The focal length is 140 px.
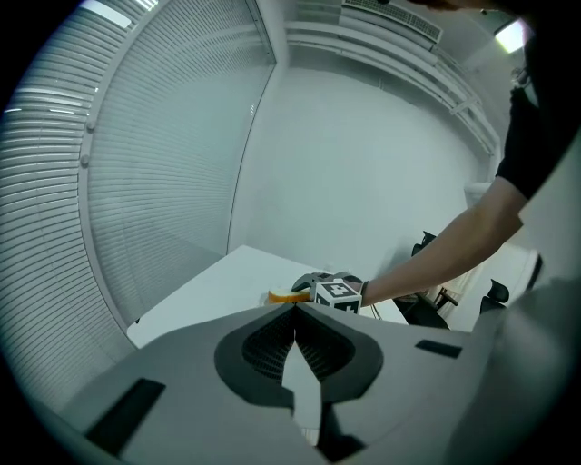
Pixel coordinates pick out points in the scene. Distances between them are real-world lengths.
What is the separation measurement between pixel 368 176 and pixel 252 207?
1157mm

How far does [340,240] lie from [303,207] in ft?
1.636

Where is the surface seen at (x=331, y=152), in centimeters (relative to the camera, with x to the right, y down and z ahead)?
(37.6, -74.9, 114.2)

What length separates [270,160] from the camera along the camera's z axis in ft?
3.894

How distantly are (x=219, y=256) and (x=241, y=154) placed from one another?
0.939 meters

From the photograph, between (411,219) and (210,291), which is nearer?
(210,291)

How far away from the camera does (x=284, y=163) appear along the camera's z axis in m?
1.192

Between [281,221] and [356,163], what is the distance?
2.968 feet

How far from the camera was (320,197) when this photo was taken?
4.083 feet

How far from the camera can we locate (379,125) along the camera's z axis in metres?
1.029

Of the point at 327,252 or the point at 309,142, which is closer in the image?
the point at 309,142

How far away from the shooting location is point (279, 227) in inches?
52.37

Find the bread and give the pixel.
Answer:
(286,297)

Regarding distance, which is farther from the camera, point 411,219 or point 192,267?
point 411,219

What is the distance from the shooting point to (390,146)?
106.7cm

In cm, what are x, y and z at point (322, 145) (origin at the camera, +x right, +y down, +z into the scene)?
(29.1, -80.8, 113.5)

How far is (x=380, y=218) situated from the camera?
1.253 meters

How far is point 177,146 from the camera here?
0.479 metres
